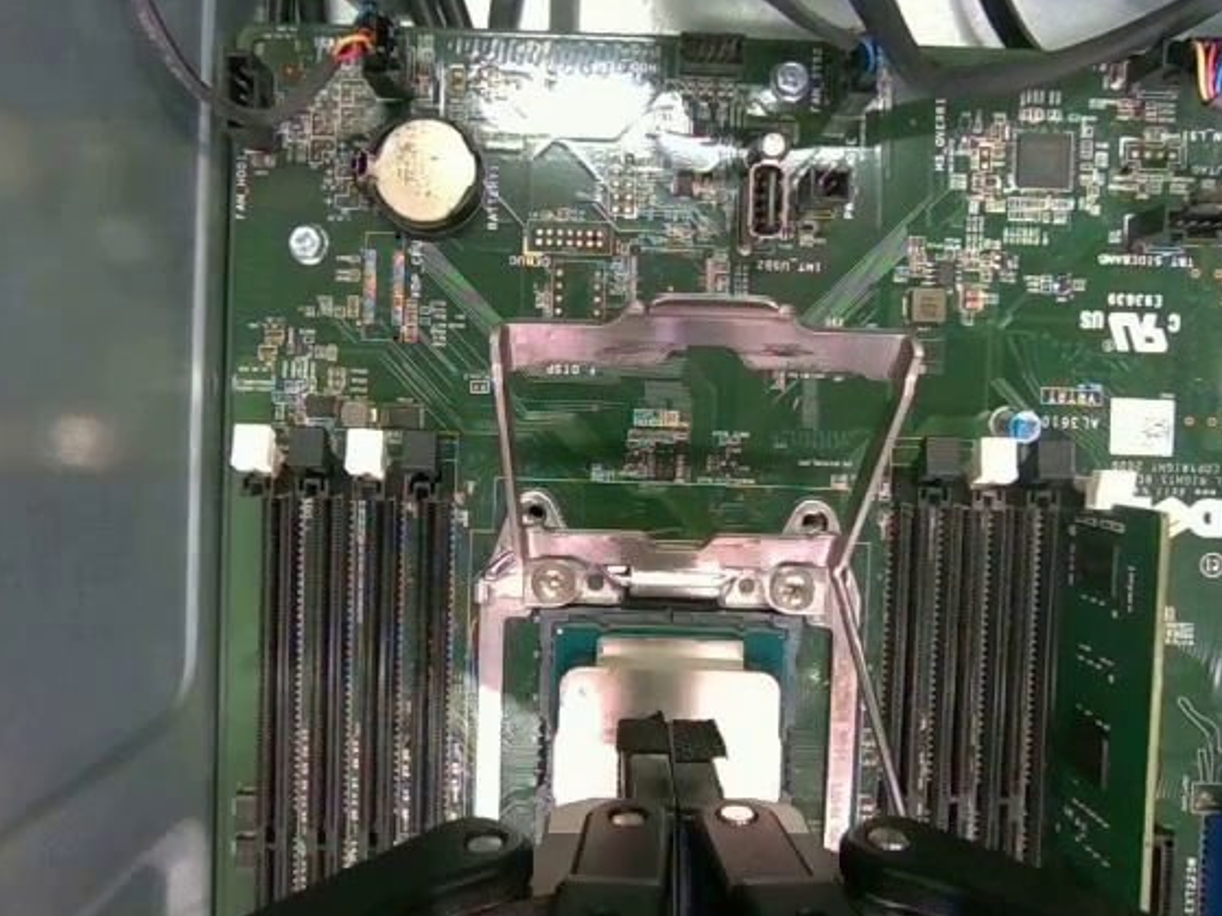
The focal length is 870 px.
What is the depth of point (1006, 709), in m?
0.174
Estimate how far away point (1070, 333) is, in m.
0.175
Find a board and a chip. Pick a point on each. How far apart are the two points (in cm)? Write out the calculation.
Board: pixel (982, 228), depth: about 17.5 cm
Chip: pixel (1041, 151), depth: about 17.3 cm
Gap across the image: about 1.9 cm
Depth gap = 17.5 - 17.3 = 0.2 cm
Straight-line distance = sqrt(gap across the image^2 + depth gap^2) = sqrt(1.9^2 + 0.2^2) = 1.9 cm
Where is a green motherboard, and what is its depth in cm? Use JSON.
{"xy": [680, 374], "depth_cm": 17.4}
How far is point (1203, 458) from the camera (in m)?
0.175
